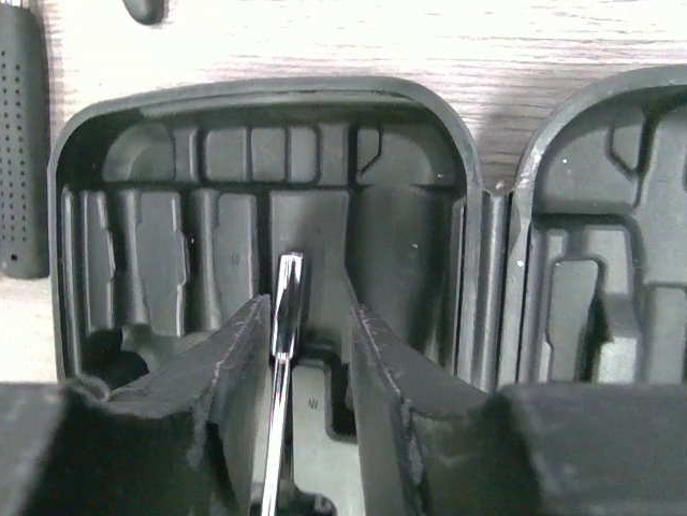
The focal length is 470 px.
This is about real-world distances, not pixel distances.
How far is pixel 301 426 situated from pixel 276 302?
44 millimetres

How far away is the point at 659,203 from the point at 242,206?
12.7 centimetres

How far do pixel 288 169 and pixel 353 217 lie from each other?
0.03 metres

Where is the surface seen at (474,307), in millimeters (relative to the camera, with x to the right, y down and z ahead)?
(37, 14, 135)

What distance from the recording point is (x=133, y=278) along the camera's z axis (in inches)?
6.62

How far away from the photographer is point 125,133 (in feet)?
0.52

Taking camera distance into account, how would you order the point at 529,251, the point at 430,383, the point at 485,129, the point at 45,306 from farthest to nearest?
the point at 45,306 → the point at 485,129 → the point at 529,251 → the point at 430,383

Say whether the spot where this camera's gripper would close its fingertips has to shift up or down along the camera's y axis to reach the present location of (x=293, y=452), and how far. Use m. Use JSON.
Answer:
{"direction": "down", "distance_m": 0.051}

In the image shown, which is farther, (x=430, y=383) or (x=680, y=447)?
(x=430, y=383)

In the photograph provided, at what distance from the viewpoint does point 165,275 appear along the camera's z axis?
0.16 meters

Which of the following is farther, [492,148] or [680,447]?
[492,148]

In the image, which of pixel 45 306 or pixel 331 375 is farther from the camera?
pixel 45 306

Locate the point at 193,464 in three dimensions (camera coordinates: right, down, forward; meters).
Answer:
(-0.021, 0.028, 0.062)

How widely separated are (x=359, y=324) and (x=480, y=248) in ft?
0.13

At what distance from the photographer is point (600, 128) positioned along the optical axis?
14.2 cm

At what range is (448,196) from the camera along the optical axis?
14.4 cm

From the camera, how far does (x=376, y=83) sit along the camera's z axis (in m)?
0.13

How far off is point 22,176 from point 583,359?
21.4 cm

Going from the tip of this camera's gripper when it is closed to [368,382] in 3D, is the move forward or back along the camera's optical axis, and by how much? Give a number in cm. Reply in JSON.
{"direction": "back", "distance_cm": 4.9}

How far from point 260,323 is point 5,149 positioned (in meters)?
0.14

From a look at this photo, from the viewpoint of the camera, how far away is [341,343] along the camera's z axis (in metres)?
0.16

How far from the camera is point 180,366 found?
0.09 m

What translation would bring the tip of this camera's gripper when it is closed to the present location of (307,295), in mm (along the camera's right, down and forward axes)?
(-1, -5, 8)

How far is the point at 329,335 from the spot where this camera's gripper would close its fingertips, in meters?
0.02

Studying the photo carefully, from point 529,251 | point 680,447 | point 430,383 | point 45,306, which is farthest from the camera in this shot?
point 45,306

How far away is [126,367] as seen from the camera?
0.18m

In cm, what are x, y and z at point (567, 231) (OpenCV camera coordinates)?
(6.3, -0.7, 13.5)
